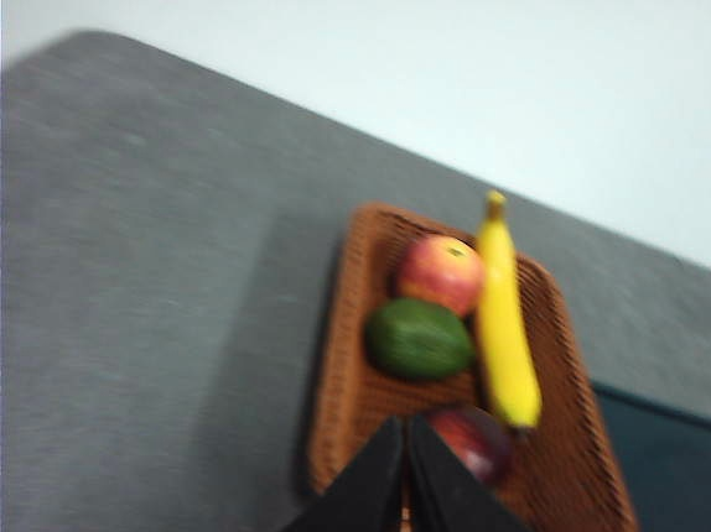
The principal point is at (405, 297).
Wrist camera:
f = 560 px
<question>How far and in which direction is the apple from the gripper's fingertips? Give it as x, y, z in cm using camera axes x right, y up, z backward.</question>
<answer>[2.5, 4.7, -29.7]</answer>
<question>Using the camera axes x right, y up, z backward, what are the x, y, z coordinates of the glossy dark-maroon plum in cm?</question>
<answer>[3.7, -8.1, -31.7]</answer>
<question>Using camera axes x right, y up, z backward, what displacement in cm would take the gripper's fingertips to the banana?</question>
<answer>[7.7, 0.9, -31.1]</answer>
